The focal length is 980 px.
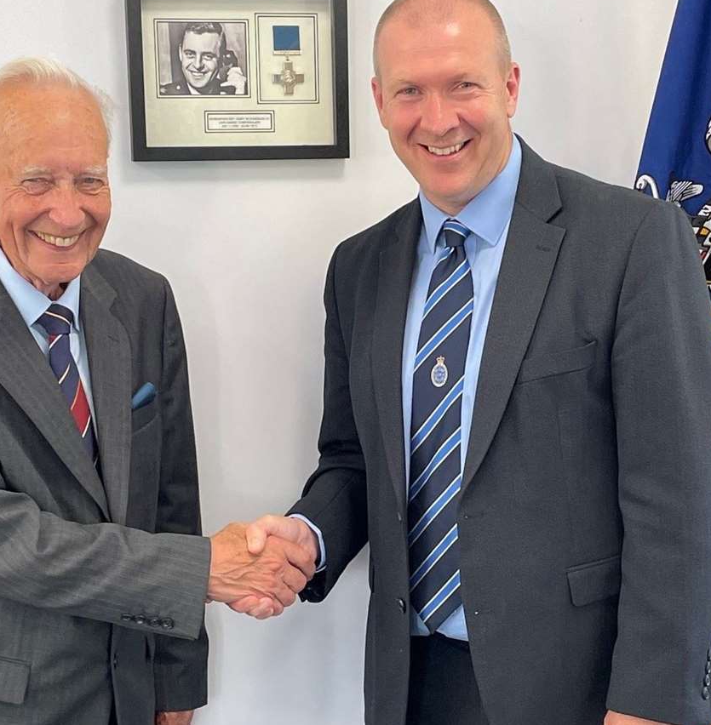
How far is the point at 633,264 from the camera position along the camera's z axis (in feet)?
4.64

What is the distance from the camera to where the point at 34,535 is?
1.42 meters

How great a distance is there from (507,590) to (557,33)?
113cm

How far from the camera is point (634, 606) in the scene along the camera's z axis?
4.62 feet

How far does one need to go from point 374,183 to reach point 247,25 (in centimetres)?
39

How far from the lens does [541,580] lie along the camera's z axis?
146 cm

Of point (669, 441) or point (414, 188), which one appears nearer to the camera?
point (669, 441)

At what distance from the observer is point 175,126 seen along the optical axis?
1848mm

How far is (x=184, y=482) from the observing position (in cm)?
179

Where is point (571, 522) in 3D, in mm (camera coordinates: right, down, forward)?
(321, 238, 1456)

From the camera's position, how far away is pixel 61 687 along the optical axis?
1504 millimetres

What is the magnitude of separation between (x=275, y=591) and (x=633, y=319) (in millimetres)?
739

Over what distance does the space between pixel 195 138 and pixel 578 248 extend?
0.79 metres

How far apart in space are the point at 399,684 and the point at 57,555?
1.94 ft

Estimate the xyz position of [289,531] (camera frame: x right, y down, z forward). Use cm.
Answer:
(-12, 30, 172)

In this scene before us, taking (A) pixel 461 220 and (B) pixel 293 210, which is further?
(B) pixel 293 210

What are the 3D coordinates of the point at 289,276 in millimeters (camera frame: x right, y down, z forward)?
(-133, -173, 1953)

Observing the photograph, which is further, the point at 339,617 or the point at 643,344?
the point at 339,617

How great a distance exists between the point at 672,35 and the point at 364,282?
745mm

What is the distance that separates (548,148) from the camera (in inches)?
78.5

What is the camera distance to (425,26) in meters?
1.50
